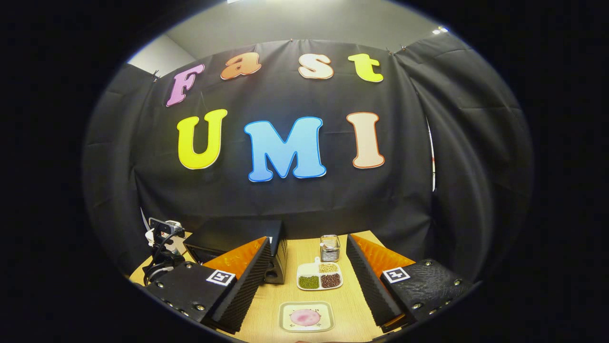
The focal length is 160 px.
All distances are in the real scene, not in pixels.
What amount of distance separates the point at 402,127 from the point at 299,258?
0.864 metres

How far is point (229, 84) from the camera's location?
0.579m

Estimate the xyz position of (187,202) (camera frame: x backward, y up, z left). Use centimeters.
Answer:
(-62.2, -16.8, 63.0)

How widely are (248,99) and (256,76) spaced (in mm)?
161

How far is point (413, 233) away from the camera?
0.670m

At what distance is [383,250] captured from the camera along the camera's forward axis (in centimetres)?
10.0

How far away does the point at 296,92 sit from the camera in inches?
24.19

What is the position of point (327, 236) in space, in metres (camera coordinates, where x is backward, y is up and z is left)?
(-0.583, -0.291, -0.092)

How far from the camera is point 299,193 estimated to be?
67.1 cm

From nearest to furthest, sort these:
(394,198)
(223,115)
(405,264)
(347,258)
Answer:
(405,264) → (347,258) → (223,115) → (394,198)

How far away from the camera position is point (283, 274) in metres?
0.384

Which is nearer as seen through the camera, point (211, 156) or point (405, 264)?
point (405, 264)

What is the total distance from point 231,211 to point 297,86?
0.747m

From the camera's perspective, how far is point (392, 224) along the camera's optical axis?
0.692 meters

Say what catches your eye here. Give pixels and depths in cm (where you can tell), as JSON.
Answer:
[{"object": "divided dish", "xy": [319, 278], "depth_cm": 40.3}, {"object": "food", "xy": [305, 316]}, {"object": "small clear container", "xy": [329, 247]}]

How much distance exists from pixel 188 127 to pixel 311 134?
634 millimetres

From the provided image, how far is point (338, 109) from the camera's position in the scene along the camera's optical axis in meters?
0.634

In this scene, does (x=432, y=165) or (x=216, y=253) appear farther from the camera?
(x=432, y=165)
